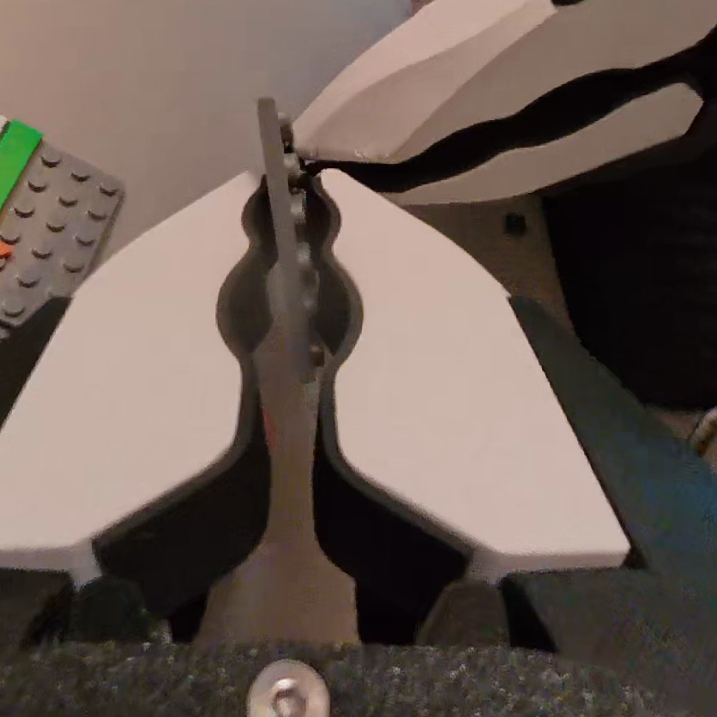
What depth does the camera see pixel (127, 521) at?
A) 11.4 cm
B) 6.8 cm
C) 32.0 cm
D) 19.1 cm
B) 6.8 cm
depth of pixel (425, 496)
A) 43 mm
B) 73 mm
B) 73 mm
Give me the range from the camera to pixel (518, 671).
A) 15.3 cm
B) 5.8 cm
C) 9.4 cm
B) 5.8 cm
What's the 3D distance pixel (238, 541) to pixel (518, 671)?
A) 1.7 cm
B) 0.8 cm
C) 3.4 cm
C) 3.4 cm
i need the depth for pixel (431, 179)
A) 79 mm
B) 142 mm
B) 142 mm
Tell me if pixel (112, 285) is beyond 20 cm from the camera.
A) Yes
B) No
B) No
